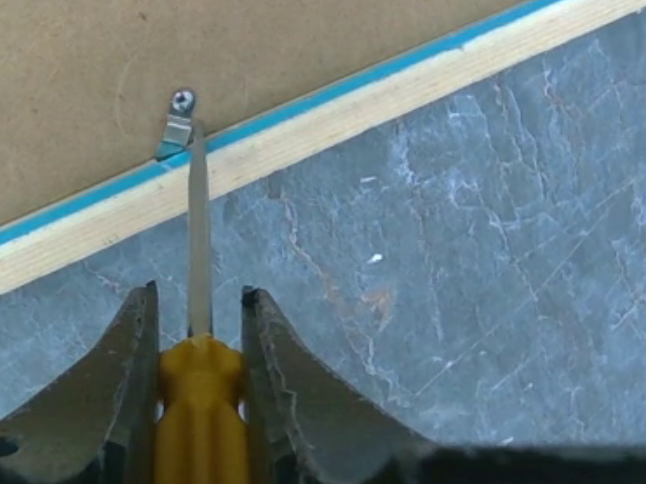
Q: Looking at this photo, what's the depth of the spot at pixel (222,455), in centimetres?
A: Roughly 10.0 cm
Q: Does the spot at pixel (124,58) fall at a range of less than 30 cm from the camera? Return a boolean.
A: True
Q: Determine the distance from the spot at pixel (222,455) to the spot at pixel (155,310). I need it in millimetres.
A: Roughly 35 mm
